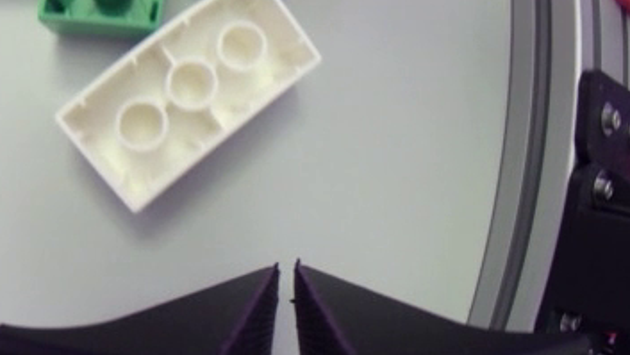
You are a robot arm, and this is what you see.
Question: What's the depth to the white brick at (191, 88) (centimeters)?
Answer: 9.6 centimeters.

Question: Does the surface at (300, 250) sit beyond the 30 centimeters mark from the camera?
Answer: No.

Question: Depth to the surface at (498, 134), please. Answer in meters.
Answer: 0.172 meters.

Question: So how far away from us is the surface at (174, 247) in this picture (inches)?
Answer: 4.7 inches.

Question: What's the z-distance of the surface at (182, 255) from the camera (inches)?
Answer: 4.7 inches.

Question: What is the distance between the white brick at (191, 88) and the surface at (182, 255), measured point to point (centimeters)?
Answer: 5.4 centimeters.

